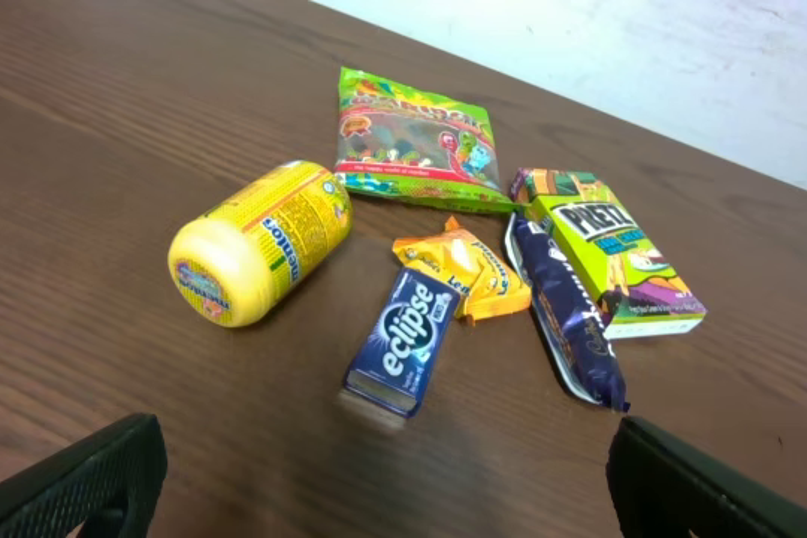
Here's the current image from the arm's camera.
Q: Measured only along the gripper's pointing direction, how far away from the fingertips is the container near (x=245, y=251)? No need to be exact.
A: 13 cm.
Q: Measured only along the gripper's pointing direction, how far away from the fingertips is the blue packet near (x=395, y=360)? No need to be exact.
A: 12 cm.
Q: Could you tell me how far to the left or right the container near (x=245, y=251) is from the fingers? No need to be exact.
A: Left: 6 cm.
